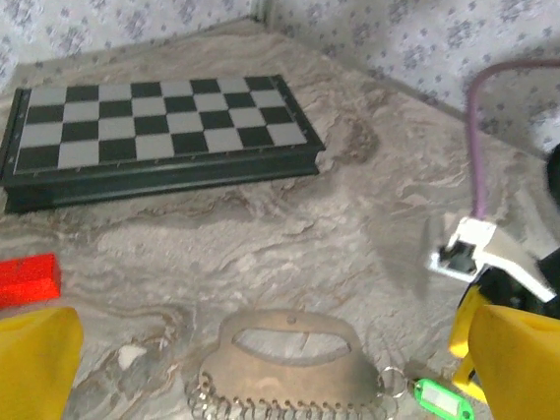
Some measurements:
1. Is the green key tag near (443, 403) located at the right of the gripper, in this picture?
Yes
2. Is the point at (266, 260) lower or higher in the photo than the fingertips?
In the photo, the point at (266, 260) appears higher than the fingertips.
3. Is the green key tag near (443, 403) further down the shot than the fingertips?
Yes.
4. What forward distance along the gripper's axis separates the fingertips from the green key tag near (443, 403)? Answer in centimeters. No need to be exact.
The approach depth from the fingertips to the green key tag near (443, 403) is about 14 centimeters.
